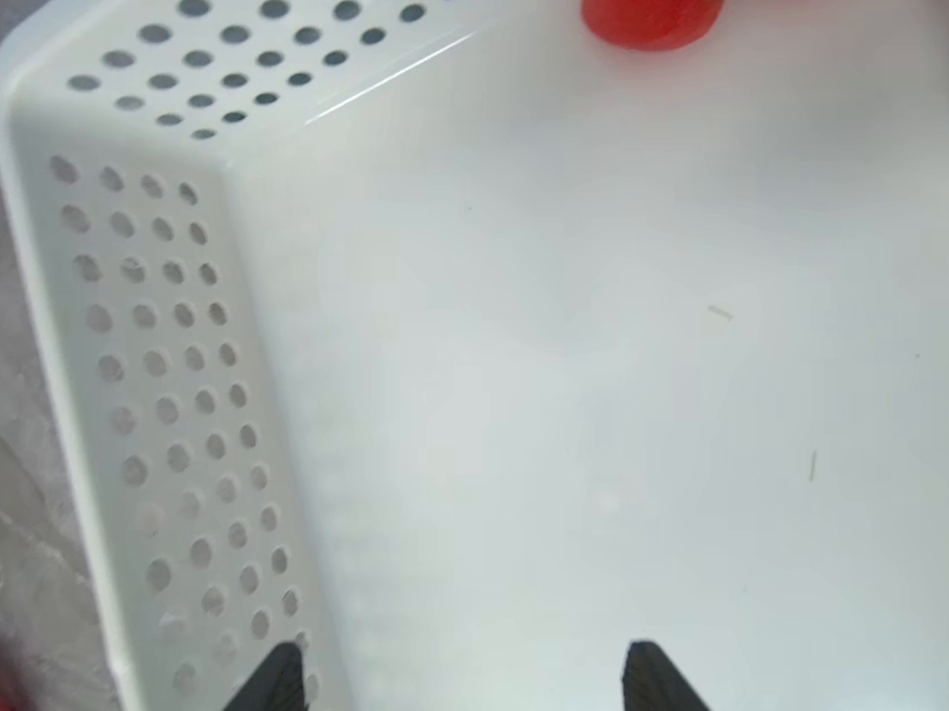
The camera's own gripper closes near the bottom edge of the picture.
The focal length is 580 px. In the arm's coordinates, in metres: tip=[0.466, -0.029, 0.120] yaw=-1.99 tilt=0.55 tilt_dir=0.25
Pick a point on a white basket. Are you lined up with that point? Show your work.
White basket: at (124, 378)
Going straight down, the gripper lands at: (578, 498)
Error right in the image ≈ -0.126 m
Error up in the image ≈ 0.038 m
Image right, in the arm's axes = (cos(yaw), sin(yaw)) = (cos(-1.99), sin(-1.99)) = (-0.407, -0.913)
Image up, in the arm's axes = (-sin(yaw), cos(yaw)) = (0.913, -0.407)
Move = error right * image right + error up * image up = -0.126 * (-0.407, -0.913) + 0.038 * (0.913, -0.407) = (0.086, 0.100) m
New position = tip + move = (0.466, -0.029) + (0.086, 0.100) = (0.552, 0.071) m
Length of the move = sqrt(0.086^2 + 0.100^2) = 0.132 m
Lined up (within 0.02 m)? 0.132 >= 0.02, so no
